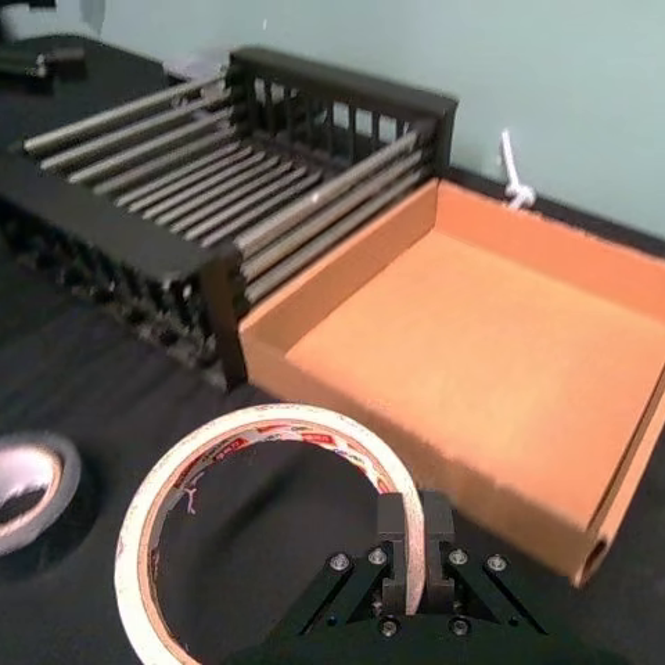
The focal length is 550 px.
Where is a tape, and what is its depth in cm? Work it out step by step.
Position in the image: (20, 492)
Edge pixels: (21, 434), (21, 574)
Size in pixels = 574 - 434 = 140 px
Actual size ~ 6.2 cm
Depth = focal length * actual size / size in pixels = 550 * 6.2 / 140 = 24.4 cm
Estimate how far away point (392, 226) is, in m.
0.370
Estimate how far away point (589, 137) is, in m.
0.425
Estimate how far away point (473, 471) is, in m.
0.227
